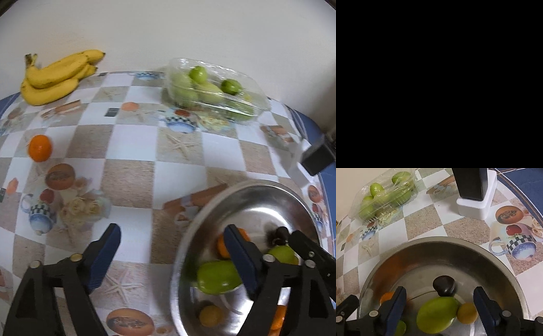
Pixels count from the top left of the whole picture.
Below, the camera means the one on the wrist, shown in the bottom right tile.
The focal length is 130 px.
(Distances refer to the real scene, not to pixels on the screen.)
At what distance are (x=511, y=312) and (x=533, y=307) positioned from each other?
0.04 metres

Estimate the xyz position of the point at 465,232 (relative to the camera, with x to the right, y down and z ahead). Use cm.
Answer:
(4.1, -3.1, 19.6)

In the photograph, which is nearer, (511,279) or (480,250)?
(511,279)

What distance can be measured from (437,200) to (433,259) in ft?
0.44

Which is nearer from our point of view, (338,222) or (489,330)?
(489,330)

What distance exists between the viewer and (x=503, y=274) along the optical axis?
123 mm

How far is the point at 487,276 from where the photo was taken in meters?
0.14

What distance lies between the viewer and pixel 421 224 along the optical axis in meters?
0.23

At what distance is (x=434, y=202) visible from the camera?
0.24m

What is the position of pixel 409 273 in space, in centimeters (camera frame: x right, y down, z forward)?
(-4.6, 3.4, 19.2)

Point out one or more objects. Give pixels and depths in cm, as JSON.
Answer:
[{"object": "big green mango", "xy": [437, 316], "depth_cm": 12.5}, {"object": "steel bowl", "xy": [439, 240], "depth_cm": 16.3}, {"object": "white box", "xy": [475, 207], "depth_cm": 17.6}]

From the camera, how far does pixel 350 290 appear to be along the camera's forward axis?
8.64 inches

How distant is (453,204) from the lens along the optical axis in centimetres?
22.7

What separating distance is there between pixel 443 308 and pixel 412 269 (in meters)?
0.09

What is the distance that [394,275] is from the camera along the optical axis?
7.42 inches

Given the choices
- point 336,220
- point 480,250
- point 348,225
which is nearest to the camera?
point 480,250

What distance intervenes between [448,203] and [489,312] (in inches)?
8.14

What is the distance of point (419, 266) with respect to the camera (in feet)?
0.62
